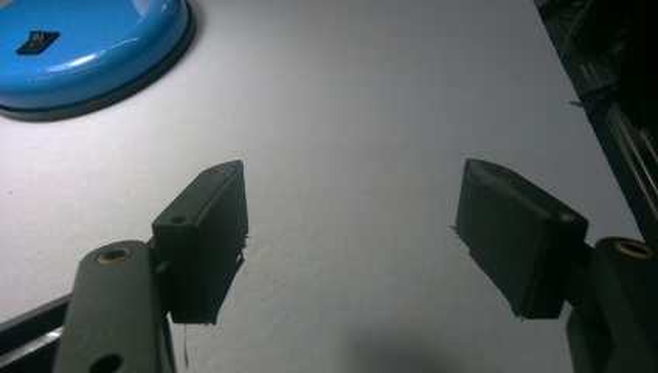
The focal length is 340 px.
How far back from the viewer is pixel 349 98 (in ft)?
0.591

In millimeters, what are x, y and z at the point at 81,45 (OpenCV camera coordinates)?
(-143, -81, 194)

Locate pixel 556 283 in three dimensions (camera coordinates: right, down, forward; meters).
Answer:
(0.047, 0.020, 0.070)

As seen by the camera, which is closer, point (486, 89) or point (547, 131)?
point (547, 131)

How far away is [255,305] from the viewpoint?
0.122 m

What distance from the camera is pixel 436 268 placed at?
0.123m

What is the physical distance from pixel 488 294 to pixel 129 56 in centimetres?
21.9

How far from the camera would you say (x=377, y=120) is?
0.169 metres

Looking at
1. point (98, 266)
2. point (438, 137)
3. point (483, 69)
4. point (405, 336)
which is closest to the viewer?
point (98, 266)

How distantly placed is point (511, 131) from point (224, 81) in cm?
15.8

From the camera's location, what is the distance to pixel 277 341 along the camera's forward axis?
11.4 cm

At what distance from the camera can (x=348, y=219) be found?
138mm

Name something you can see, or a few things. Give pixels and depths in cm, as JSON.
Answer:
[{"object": "black rocker switch", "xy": [38, 42], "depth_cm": 19.6}]

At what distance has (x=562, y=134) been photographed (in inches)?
6.02

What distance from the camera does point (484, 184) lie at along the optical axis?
0.085 meters

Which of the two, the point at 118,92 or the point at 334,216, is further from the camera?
the point at 118,92

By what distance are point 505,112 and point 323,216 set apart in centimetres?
10.3

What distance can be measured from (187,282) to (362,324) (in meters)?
0.067
